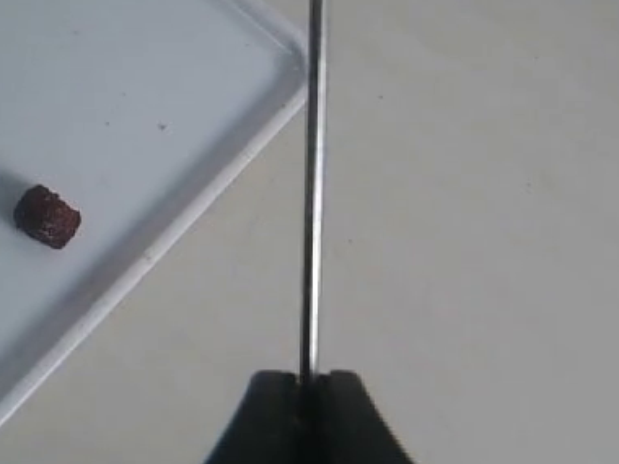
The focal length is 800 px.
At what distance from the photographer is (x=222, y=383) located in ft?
1.095

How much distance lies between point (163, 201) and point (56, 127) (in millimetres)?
58

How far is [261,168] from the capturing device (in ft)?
1.245

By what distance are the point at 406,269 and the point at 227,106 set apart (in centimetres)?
11.6

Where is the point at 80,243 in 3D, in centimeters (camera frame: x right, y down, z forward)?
(-9.7, 0.5, 33.9)

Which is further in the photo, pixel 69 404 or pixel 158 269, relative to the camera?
pixel 158 269

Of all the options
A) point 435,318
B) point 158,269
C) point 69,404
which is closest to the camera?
point 69,404

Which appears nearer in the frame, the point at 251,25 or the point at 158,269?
the point at 158,269

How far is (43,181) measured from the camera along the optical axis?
345 mm

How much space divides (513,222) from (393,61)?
107 millimetres

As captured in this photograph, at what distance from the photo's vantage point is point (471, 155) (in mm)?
419

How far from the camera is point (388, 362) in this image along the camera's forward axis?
35.9cm

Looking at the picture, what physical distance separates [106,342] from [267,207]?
9.6 cm

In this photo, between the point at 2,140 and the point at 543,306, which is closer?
the point at 2,140

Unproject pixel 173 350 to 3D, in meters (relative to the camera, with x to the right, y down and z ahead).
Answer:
(-0.056, 0.049, 0.333)

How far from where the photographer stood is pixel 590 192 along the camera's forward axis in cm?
43.3

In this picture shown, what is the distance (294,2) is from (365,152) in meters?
0.093

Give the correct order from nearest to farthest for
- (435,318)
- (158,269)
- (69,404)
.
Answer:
(69,404) → (158,269) → (435,318)

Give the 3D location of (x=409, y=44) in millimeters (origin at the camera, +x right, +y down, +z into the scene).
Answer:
(55, -103, 437)

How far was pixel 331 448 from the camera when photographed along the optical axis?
0.093 meters

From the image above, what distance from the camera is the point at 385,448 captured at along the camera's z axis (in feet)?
0.307

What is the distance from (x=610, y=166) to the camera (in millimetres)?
444
